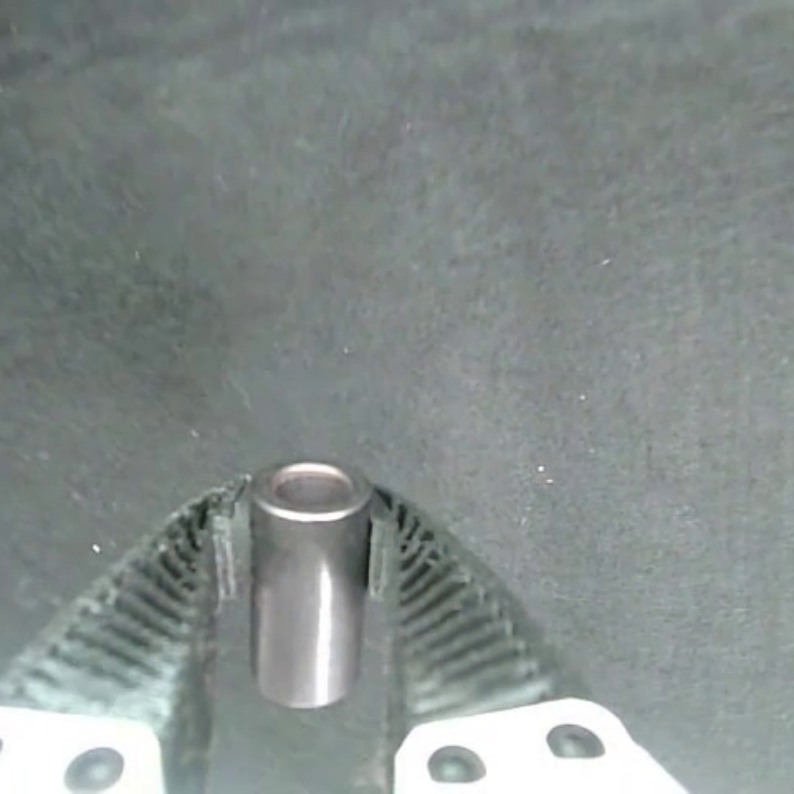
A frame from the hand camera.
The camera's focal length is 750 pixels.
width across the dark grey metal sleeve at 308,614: 19 millimeters
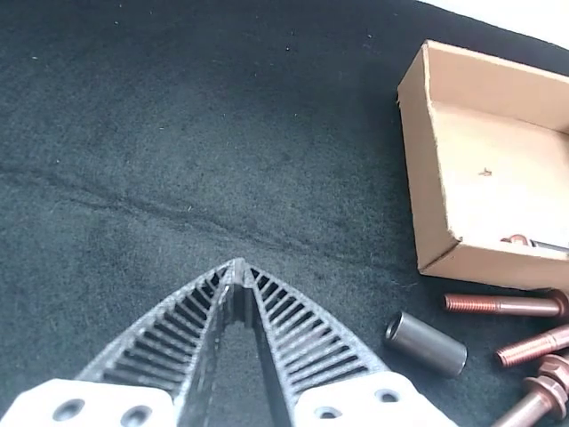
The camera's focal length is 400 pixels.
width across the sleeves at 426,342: 15 millimeters
